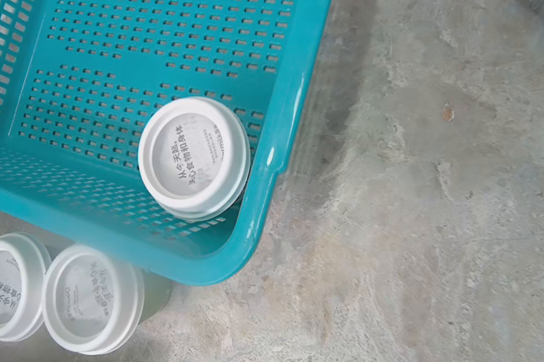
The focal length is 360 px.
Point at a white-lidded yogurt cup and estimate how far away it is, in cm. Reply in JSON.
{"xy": [195, 148], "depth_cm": 23.1}
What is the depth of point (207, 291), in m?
0.291
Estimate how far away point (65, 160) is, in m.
0.352
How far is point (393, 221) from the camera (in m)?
0.253
